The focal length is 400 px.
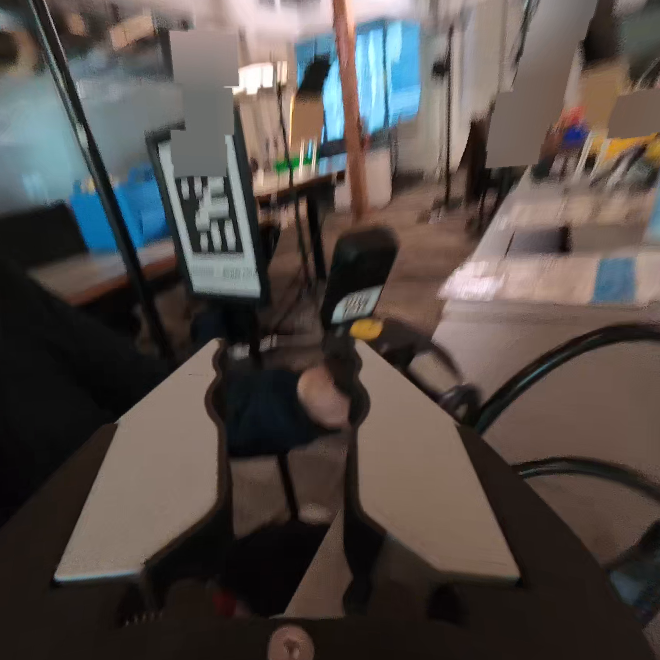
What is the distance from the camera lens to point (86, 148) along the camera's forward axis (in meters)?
1.154

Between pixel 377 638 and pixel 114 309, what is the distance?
1.499 m

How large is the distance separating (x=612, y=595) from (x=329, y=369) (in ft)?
0.838

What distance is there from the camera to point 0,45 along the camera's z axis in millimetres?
3099

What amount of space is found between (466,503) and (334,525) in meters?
0.274

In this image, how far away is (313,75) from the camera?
89.01 inches

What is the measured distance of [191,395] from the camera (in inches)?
3.81

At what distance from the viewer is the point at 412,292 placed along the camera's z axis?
2913 mm

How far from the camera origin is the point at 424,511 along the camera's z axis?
71mm

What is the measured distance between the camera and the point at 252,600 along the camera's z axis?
382mm

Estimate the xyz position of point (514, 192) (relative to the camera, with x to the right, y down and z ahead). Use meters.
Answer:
(0.607, -0.442, 1.483)

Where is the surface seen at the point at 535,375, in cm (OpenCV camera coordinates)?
(9.5, 2.4, 19.6)

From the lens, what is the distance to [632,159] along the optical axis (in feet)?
4.214

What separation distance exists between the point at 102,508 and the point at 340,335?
278mm

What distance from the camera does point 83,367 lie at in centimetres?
39.6

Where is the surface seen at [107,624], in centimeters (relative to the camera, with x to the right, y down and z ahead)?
(-3.1, 4.1, 4.8)

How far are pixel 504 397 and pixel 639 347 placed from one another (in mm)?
412

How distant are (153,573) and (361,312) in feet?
1.004
